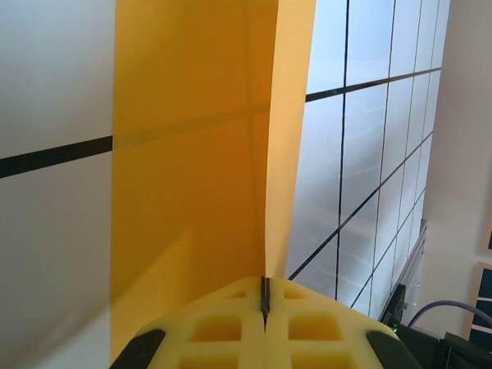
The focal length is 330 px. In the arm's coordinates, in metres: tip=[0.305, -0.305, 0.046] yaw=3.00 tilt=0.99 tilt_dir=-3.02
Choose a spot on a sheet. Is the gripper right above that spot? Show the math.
Sheet: pixel (189, 190)
Going straight down, the gripper lands at: (179, 259)
Error right in the picture ≈ 0.006 m
Error up in the picture ≈ 0.024 m
Picture right, in the arm's axes = (cos(yaw), sin(yaw)) = (cos(3.00), sin(3.00)) = (-0.990, 0.141)
Picture up, in the arm's axes = (-sin(yaw), cos(yaw)) = (-0.141, -0.990)
Move = error right × picture right + error up × picture up = 0.006 × (-0.990, 0.141) + 0.024 × (-0.141, -0.990) = (-0.009, -0.023) m
Goal = tip + move = (0.305, -0.305) + (-0.009, -0.023) = (0.296, -0.328) m
Distance to move = √((-0.009)² + (-0.023)²) = 0.025 m
Lined up (within 0.02 m)? 0.025 ≥ 0.02, so no
